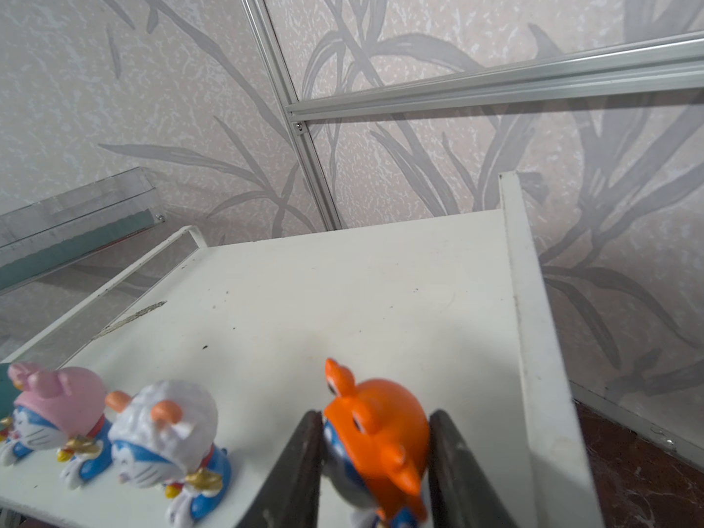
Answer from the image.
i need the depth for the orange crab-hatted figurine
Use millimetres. around 76mm
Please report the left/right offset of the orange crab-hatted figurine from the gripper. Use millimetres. 2mm right
